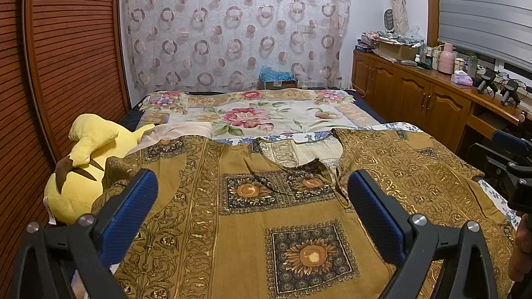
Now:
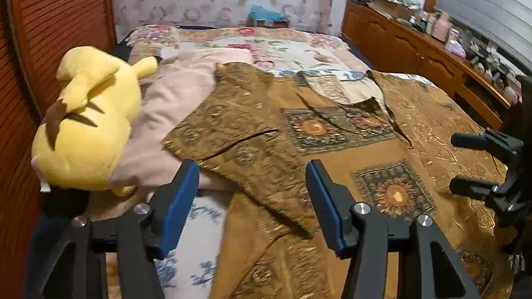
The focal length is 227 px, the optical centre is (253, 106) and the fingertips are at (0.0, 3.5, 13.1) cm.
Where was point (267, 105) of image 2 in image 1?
[212, 171]
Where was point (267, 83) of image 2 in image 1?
[220, 151]
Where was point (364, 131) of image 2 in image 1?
[300, 193]
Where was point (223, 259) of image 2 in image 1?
[136, 279]
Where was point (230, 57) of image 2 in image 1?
[190, 131]
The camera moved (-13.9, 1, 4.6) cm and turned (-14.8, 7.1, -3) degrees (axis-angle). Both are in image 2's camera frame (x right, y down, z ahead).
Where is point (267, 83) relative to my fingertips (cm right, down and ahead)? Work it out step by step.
Same point in image 1: (220, 151)
Lens distortion: small
With the camera's turn undone = (220, 151) rotated by (14.8, -7.1, 3) degrees = (190, 90)
Disparity in x = 190 - 267 = -77 px
Pixels from centre = 190 - 253 = -63 px
Depth = (focal length * move right - pixels from centre * move ahead) / disparity = (227 * (-13.9) - (-63) * 4.6) / (-77) = (-3155.3 - (-289.8)) / (-77) = -2865.5 / (-77) = 37.2 cm
Right of the camera = (x - centre x) * depth / focal length = (267 - 253) * 37.2 / 227 = 2.3 cm
Down from the camera = (y - centre y) * depth / focal length = (83 - 106) * 37.2 / 227 = -3.8 cm
From the fingertips = (right, down, depth) - fingertips = (2.3, -3.8, 37.2) - (0.0, 3.5, 13.1) = (2.3, -7.3, 24.1) cm
Between the fingers? no
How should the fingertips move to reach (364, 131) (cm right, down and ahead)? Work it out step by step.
Same point in image 1: (300, 193)
Lens distortion: too large to triangulate
Estimated depth: about 30.3 cm
Right of the camera: about 16.3 cm
Down from the camera: about 3.7 cm
From the fingertips = (right, down, depth) - fingertips = (16.3, 3.7, 30.3) - (0.0, 3.5, 13.1) = (16.3, 0.2, 17.2) cm
Between the fingers? no
